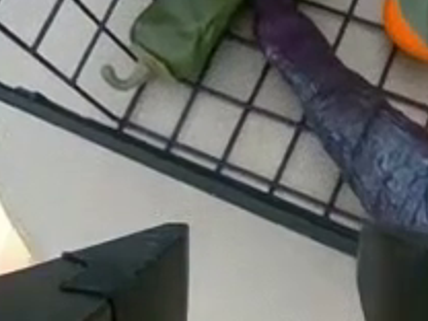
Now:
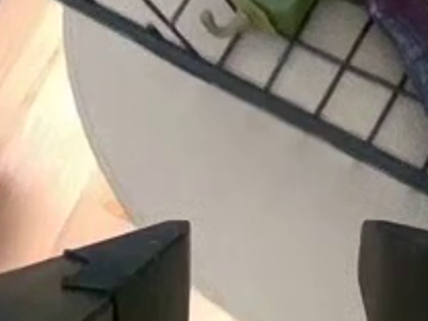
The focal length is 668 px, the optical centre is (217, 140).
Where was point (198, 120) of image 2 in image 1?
[109, 172]
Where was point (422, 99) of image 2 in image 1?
[321, 136]
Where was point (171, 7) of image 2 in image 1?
[70, 65]
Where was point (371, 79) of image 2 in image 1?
[274, 117]
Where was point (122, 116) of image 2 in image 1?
[33, 175]
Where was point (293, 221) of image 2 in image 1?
[209, 264]
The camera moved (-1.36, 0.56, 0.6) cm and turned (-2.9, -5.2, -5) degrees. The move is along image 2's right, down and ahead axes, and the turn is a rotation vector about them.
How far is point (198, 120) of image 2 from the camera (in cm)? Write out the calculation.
Same point in image 1: (109, 172)
Lens distortion: small
Corrected for the turn = (109, 172) rotated by (2.9, 5.2, 5) degrees = (170, 131)
Shift in x = 170 - 198 = -28 px
Pixels from centre = 170 - 217 = -47 px
Depth = (focal length * move right - pixels from centre * move ahead) / shift = (668 * (-1.36) - (-47) * 0.6) / (-28) = (-908.48 - (-28.2)) / (-28) = -880.28 / (-28) = 31.4 cm
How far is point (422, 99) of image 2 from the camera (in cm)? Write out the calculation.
Same point in image 1: (321, 136)
Lens distortion: small
Corrected for the turn = (321, 136) rotated by (2.9, 5.2, 5) degrees = (386, 114)
Shift in x = 386 - 422 = -36 px
Pixels from centre = 386 - 217 = 169 px
Depth = (focal length * move right - pixels from centre * move ahead) / shift = (668 * (-1.36) - 169 * 0.6) / (-36) = (-908.48 - 101.4) / (-36) = -1009.88 / (-36) = 28.1 cm
